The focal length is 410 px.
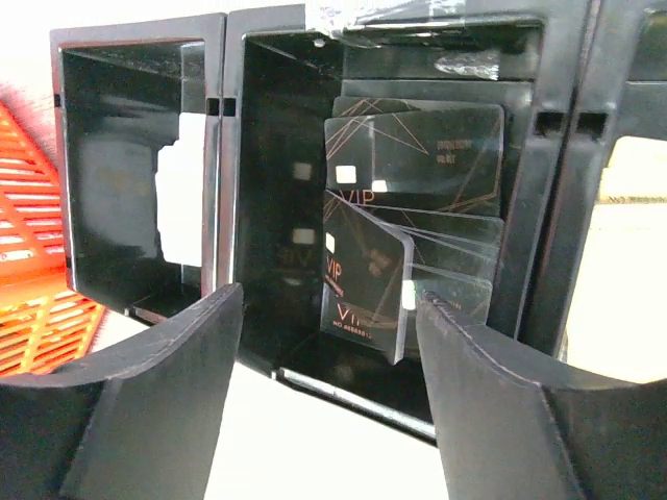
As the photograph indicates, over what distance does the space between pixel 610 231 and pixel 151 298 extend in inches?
10.40

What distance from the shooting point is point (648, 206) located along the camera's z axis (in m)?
0.152

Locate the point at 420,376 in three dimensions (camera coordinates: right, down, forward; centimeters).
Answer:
(4.4, 6.6, 21.2)

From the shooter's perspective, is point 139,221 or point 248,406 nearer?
point 139,221

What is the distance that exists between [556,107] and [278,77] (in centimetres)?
10.7

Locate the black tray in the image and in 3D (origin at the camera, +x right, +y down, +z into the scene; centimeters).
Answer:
(224, 156), at (-4.4, -3.7, 16.0)

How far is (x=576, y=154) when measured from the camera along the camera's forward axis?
10.5cm

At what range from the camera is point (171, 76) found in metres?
0.254

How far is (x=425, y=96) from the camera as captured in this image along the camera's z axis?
0.188m

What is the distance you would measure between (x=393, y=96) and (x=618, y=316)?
0.133 metres

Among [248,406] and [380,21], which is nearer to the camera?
[380,21]

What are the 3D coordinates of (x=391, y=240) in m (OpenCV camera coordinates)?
(0.029, -0.005, 0.208)

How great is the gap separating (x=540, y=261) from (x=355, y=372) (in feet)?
0.409

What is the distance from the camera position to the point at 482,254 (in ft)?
0.616

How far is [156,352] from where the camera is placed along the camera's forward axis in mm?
86

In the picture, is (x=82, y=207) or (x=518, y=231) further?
(x=82, y=207)

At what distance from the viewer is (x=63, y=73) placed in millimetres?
206

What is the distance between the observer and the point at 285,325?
21.4 cm
